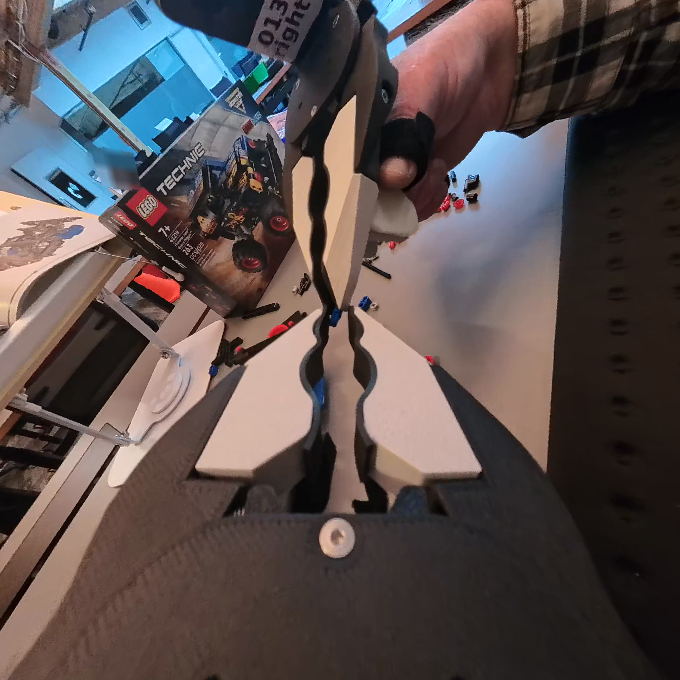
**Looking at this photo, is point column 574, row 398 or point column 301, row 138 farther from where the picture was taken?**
Point column 301, row 138

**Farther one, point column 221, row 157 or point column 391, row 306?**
Point column 221, row 157

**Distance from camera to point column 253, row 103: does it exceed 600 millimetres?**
No

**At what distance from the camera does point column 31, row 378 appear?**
About 1092 millimetres

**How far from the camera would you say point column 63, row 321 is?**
About 294 millimetres

